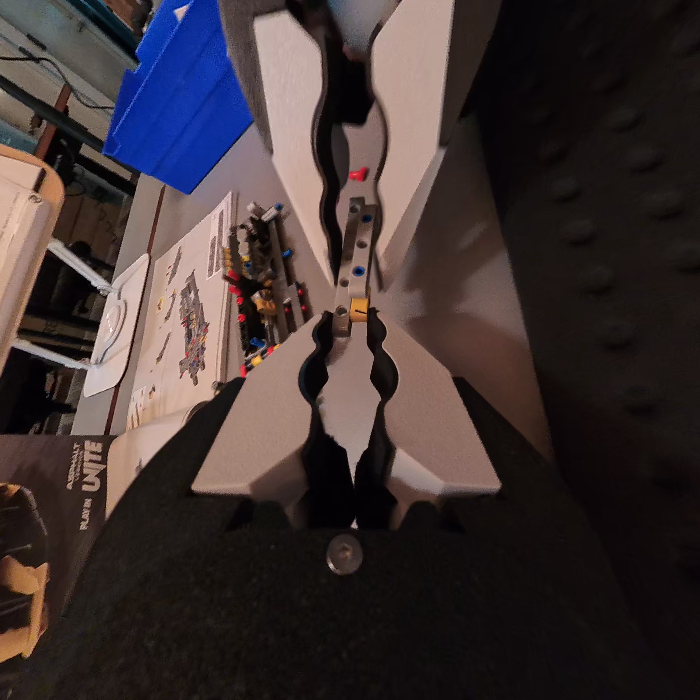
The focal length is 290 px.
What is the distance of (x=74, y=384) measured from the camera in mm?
2620

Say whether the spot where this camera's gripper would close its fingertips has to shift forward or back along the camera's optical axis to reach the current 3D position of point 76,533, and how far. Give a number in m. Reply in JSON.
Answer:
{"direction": "forward", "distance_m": 0.154}

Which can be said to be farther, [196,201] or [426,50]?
[196,201]

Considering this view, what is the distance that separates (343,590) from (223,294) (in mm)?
305

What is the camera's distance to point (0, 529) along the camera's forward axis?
270mm

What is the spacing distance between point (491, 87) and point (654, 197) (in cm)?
10.8

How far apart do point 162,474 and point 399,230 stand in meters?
0.118

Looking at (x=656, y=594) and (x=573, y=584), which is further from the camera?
(x=656, y=594)

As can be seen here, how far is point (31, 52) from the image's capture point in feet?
10.874

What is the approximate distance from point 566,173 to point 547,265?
41 millimetres

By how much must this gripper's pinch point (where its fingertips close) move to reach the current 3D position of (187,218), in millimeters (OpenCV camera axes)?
(-235, -176, 273)

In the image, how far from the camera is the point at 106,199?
10.862 ft

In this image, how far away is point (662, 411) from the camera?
90mm

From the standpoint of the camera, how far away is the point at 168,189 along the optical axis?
1.687ft

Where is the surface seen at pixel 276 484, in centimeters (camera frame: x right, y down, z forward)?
(-1.6, 3.0, 6.5)

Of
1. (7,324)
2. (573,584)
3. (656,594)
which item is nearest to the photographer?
(573,584)

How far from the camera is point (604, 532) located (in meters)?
0.093

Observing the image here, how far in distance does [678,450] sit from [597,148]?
0.117 metres

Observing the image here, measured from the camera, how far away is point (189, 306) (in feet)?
1.128

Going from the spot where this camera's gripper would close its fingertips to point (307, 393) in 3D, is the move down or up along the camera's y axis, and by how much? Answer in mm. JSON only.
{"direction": "down", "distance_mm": 28}

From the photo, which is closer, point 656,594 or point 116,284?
point 656,594

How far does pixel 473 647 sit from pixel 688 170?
155mm

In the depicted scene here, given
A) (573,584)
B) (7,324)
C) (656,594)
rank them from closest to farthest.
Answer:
(573,584)
(656,594)
(7,324)

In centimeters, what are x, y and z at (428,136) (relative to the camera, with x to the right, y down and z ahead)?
(2.8, -7.7, 10.5)

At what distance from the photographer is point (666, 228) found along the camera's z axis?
10.1 centimetres

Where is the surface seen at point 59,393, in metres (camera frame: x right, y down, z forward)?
(-2.485, 0.376, 2.516)

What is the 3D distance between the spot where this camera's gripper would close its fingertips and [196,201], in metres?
0.401
